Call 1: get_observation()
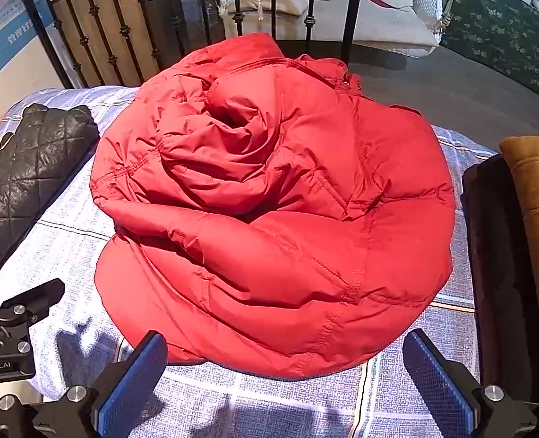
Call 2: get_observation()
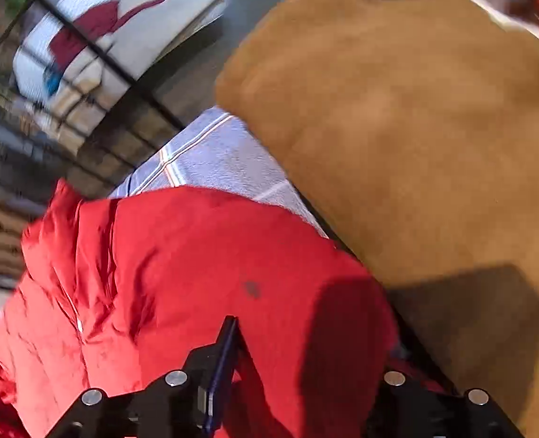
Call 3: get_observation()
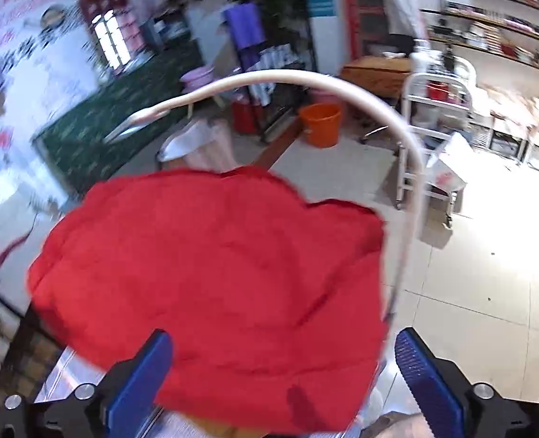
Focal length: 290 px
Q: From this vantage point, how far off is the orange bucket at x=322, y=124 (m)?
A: approximately 1.950 meters
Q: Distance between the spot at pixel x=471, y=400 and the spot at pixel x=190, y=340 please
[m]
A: approximately 0.203 meters
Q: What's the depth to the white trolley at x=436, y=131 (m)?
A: approximately 1.110 meters
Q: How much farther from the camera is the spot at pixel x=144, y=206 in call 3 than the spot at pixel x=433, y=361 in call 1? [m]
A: 0.245 meters
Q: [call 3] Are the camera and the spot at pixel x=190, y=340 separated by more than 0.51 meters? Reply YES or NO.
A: NO
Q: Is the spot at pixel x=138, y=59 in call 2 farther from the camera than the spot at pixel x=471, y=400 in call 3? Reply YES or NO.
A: YES
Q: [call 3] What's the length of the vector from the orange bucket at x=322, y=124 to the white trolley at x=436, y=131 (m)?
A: approximately 0.954 meters
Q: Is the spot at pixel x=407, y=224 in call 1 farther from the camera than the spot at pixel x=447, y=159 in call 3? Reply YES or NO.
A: NO
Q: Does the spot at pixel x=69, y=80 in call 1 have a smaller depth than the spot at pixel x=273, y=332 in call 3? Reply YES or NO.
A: NO
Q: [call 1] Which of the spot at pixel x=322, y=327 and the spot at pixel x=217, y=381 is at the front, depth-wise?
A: the spot at pixel x=322, y=327
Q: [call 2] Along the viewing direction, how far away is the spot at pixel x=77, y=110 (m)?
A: approximately 1.065 meters
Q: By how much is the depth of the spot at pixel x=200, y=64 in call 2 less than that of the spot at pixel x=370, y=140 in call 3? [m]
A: 0.663 meters
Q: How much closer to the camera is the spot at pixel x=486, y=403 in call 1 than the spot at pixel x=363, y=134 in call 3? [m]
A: 2.038 meters
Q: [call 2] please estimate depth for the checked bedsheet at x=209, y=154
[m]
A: approximately 0.419 meters
